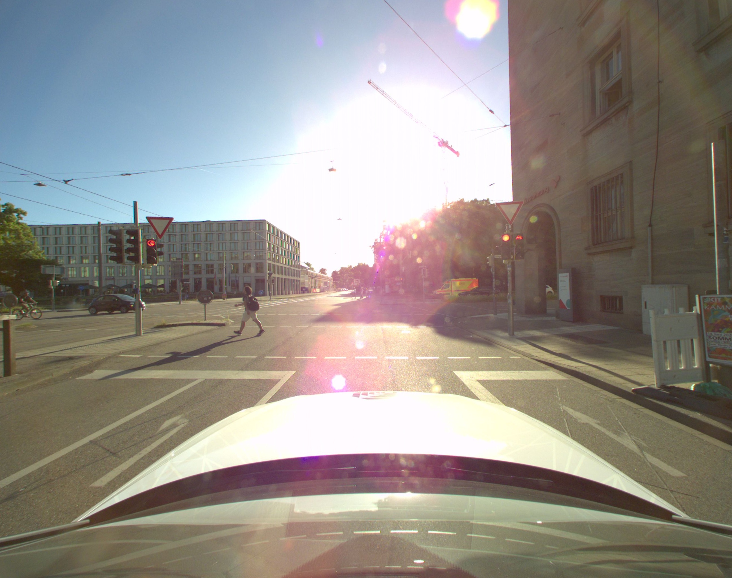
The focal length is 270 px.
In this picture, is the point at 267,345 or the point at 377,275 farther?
the point at 377,275

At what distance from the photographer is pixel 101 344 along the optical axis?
24.9 ft

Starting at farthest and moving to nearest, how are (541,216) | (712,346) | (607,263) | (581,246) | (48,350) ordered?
(541,216)
(581,246)
(607,263)
(48,350)
(712,346)

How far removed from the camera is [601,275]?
898 cm

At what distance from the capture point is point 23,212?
4226 cm

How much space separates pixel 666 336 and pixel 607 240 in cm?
645

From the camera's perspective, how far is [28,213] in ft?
139

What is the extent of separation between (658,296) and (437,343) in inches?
220

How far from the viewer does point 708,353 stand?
3595mm

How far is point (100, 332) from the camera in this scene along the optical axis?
35.6 feet

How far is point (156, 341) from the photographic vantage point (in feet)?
26.5

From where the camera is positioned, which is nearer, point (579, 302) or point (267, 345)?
point (267, 345)

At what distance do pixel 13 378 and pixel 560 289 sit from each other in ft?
47.5

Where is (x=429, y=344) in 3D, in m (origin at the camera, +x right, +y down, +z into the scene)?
(1.62, 1.58, 7.67)

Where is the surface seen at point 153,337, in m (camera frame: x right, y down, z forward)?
(-6.95, 1.59, 8.74)

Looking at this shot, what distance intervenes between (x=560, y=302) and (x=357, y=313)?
10.7 meters

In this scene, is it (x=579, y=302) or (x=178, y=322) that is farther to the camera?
(x=178, y=322)

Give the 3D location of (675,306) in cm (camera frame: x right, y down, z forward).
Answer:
(408, 25, 367)

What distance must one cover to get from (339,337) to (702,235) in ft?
30.5

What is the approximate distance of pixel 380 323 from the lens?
12.1 meters

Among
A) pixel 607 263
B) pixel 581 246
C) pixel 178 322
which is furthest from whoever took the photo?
pixel 178 322

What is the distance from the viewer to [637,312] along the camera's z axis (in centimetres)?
777

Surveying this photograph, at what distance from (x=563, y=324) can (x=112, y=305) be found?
29.0 metres
